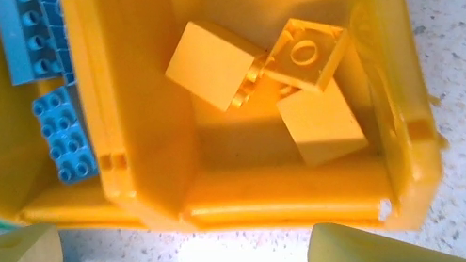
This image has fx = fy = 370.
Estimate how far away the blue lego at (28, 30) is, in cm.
23.8
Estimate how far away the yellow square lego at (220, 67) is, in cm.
19.6
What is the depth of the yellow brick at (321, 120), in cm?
17.9
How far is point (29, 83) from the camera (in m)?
0.266
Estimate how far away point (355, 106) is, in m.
0.189
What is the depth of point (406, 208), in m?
0.142
